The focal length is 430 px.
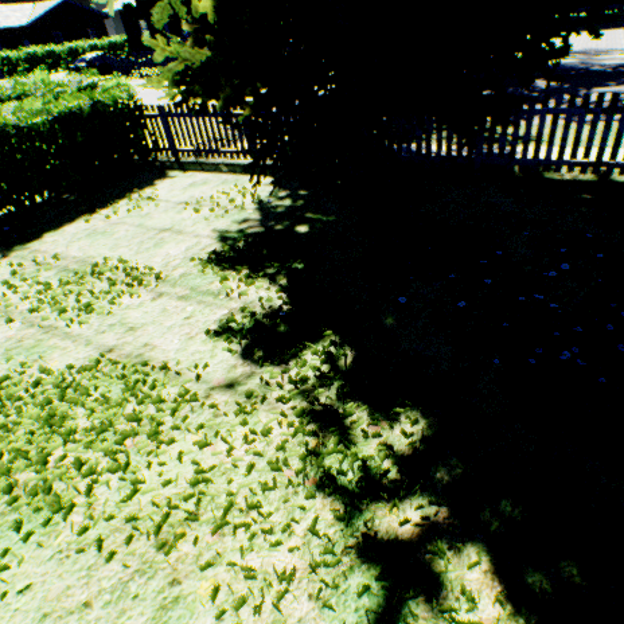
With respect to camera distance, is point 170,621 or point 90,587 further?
point 90,587

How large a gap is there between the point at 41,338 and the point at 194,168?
6.61 metres

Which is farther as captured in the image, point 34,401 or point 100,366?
point 100,366

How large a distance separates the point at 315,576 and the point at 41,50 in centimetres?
6096

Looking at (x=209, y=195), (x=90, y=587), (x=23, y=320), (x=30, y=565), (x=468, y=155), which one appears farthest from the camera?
(x=209, y=195)

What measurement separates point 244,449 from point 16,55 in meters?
58.8

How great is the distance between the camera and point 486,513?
2.73 metres

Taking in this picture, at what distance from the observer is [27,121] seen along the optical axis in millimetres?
8750

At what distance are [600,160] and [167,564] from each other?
8.27 metres

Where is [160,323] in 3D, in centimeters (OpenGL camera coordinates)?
(-177, -15, -517)

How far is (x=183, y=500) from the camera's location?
121 inches

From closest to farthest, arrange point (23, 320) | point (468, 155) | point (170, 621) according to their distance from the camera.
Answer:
point (170, 621)
point (23, 320)
point (468, 155)

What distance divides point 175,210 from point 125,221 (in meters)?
0.90

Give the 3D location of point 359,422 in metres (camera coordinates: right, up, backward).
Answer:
(0.39, -0.91, -3.44)

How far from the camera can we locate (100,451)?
3.63 m

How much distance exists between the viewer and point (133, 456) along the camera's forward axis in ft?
11.6

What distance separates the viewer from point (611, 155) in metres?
6.93

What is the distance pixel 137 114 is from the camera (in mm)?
10760

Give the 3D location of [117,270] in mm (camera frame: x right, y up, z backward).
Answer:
(-2824, 574, -6485)

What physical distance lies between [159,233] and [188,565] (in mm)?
5898

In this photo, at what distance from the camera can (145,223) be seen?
314 inches

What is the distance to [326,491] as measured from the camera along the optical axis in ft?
9.73

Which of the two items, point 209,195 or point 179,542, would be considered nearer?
point 179,542
